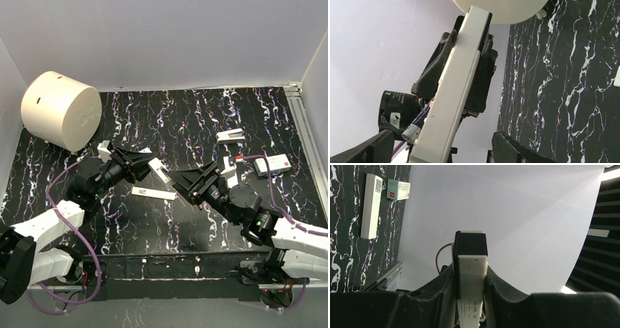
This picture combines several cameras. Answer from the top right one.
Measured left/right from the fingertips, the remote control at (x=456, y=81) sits 10 millimeters to the right.
